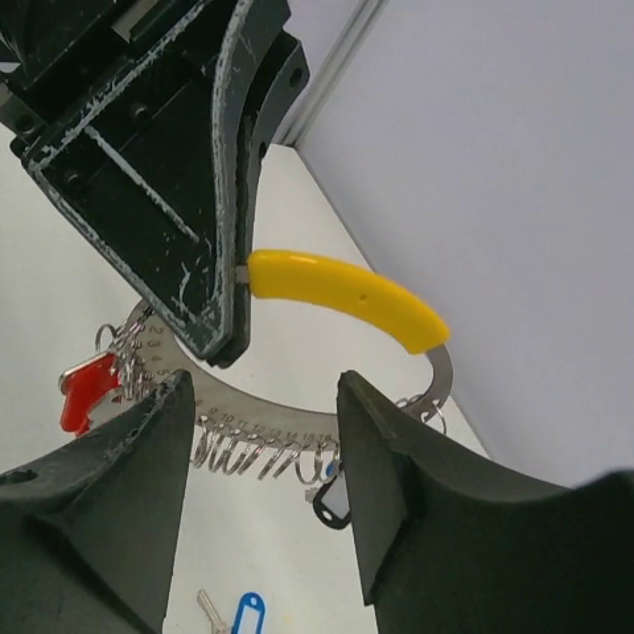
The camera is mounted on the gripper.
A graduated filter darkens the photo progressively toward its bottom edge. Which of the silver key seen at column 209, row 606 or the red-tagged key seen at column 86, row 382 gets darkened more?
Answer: the silver key
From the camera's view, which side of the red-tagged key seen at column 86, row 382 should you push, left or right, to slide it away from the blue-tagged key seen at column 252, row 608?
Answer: right
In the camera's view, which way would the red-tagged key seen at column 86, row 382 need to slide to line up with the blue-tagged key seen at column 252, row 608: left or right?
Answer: right
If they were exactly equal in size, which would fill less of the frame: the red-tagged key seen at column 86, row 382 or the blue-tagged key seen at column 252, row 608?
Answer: the blue-tagged key
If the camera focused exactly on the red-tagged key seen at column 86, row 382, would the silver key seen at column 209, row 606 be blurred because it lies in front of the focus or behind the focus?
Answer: behind the focus
